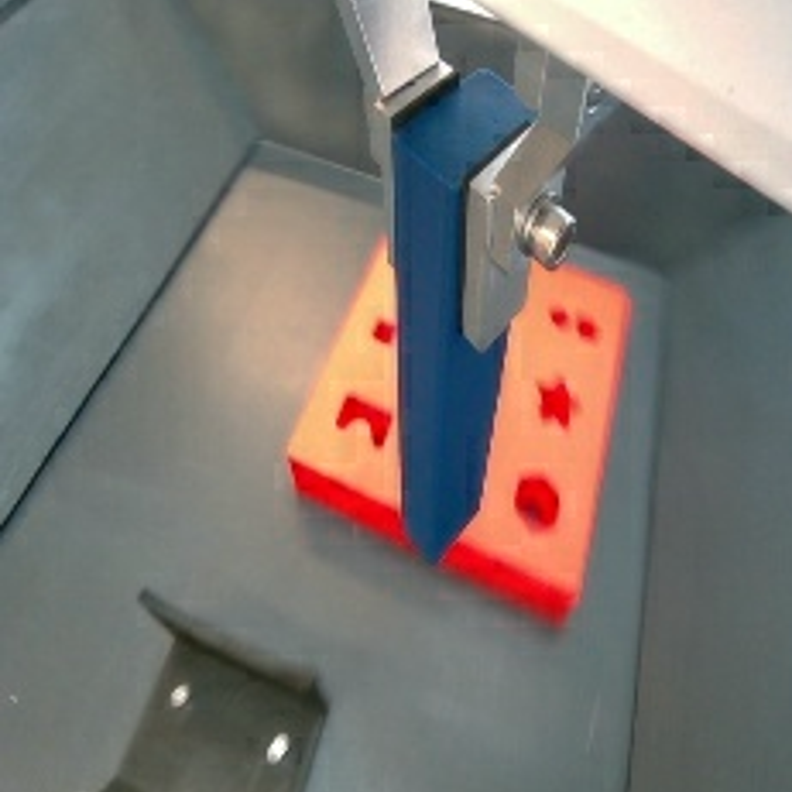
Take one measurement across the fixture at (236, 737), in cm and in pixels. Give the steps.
Actual size ≈ 11.8 cm
Opposite edges: (145, 712), (310, 758)
Apparent size = √((310 - 145)² + (758 - 712)²) = 171 px
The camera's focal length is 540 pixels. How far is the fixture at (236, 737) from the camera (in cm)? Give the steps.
Distance = focal length × actual size / apparent size = 540 × 11.8 / 171 = 37.3 cm
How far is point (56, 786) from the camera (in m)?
0.352
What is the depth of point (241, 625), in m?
0.401
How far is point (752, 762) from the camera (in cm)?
31.5
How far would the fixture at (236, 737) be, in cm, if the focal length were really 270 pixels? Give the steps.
Distance = focal length × actual size / apparent size = 270 × 11.8 / 171 = 18.6 cm
